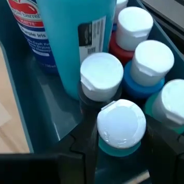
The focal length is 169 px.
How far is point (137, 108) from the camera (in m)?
0.088
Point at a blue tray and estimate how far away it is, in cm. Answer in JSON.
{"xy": [18, 100], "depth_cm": 14.4}
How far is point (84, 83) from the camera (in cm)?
10.3
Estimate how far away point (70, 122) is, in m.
0.190
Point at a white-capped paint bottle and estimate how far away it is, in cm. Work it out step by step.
Pixel: (120, 122)
Edge pixels: (97, 128), (145, 128)
Apparent size = 145 - 97 = 48 px
Actual size ~ 2.4 cm
Distance from the camera = focal length * actual size / apparent size = 169 * 2.4 / 48 = 8.4 cm
